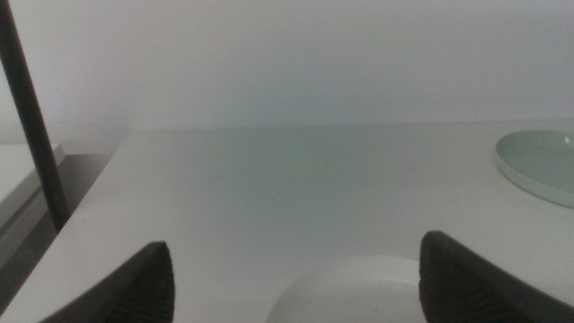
Would the dark rod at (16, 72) remain out ahead of the end effector after it moves 20 cm forward? Write 1 for yes and 0 for no.
1
How far to the side of the end effector does the dark rod lie, in cm? A rough figure will do.
Left: 27 cm
